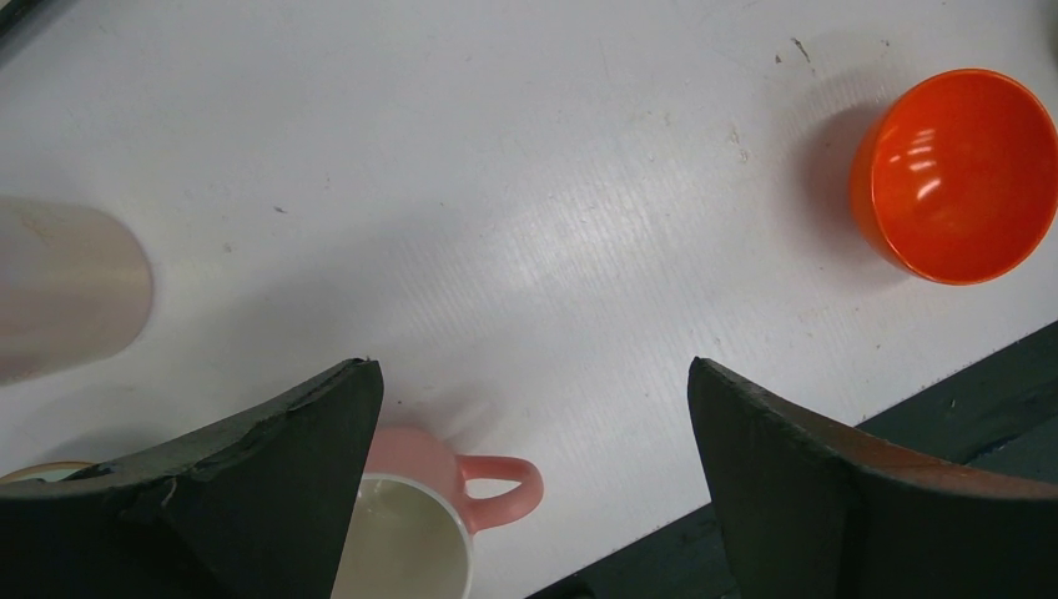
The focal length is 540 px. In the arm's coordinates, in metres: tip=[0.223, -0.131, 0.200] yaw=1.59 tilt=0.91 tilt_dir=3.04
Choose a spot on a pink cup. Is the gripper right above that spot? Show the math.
Pink cup: pixel (383, 560)
Spot straight below the gripper: (491, 342)
Gap right in the image ≈ -0.055 m
Gap up in the image ≈ -0.100 m
Image right, in the arm's axes = (cos(yaw), sin(yaw)) = (cos(1.59), sin(1.59)) = (-0.019, 1.000)
Image up, in the arm's axes = (-sin(yaw), cos(yaw)) = (-1.000, -0.019)
Move = gap right · image right + gap up · image up = -0.055 · (-0.019, 1.000) + (-0.100) · (-1.000, -0.019) = (0.101, -0.053) m
Goal = tip + move = (0.223, -0.131) + (0.101, -0.053) = (0.324, -0.184) m
Distance to move = √(0.101² + (-0.053)²) = 0.114 m
Lined up (within 0.02 m)? 0.114 ≥ 0.02, so no
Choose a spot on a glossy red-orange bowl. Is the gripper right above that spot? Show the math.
Glossy red-orange bowl: pixel (953, 184)
Spot straight below the gripper: (491, 342)
Gap right in the image ≈ 0.268 m
Gap up in the image ≈ 0.093 m
Image right, in the arm's axes = (cos(yaw), sin(yaw)) = (cos(1.59), sin(1.59)) = (-0.019, 1.000)
Image up, in the arm's axes = (-sin(yaw), cos(yaw)) = (-1.000, -0.019)
Move = gap right · image right + gap up · image up = 0.268 · (-0.019, 1.000) + 0.093 · (-1.000, -0.019) = (-0.098, 0.266) m
Goal = tip + move = (0.223, -0.131) + (-0.098, 0.266) = (0.125, 0.135) m
Distance to move = √((-0.098)² + 0.266²) = 0.283 m
Lined up (within 0.02 m)? 0.283 ≥ 0.02, so no
